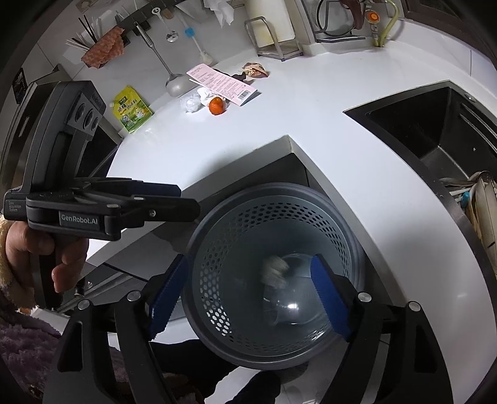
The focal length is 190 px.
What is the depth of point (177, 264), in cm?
10.1
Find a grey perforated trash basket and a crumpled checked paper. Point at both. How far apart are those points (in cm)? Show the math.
Grey perforated trash basket: at (217, 280), depth ≈ 34.2 cm
Crumpled checked paper: at (275, 269), depth ≈ 44.1 cm
Offset in the image plane ≈ 12.2 cm
Depth offset = 44.1 − 34.2 = 9.9 cm
Distance = √(offset in the image plane² + depth offset²) = √(12.2² + 9.9²) = 15.7 cm
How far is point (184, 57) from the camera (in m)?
0.510
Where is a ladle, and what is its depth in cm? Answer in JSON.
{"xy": [174, 84], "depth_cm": 53.0}
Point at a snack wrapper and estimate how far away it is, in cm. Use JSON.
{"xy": [255, 70], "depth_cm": 38.5}
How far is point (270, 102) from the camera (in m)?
0.311
